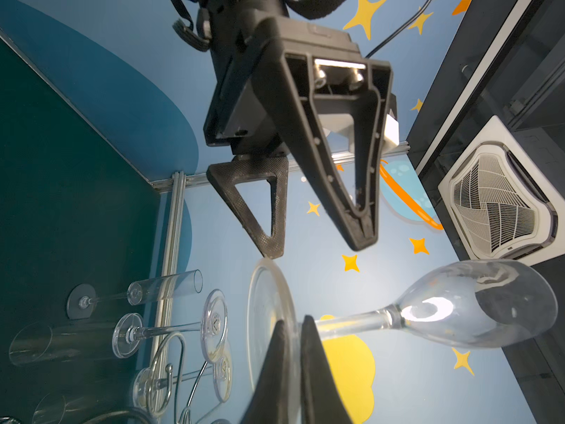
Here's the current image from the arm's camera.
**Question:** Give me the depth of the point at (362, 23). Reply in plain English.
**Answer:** Roughly 0.513 meters.

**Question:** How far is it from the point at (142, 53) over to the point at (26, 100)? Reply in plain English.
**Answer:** 0.226 meters

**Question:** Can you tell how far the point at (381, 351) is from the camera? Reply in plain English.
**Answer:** Close to 0.630 meters.

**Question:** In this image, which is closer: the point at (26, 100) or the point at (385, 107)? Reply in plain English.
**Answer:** The nearer one is the point at (385, 107).

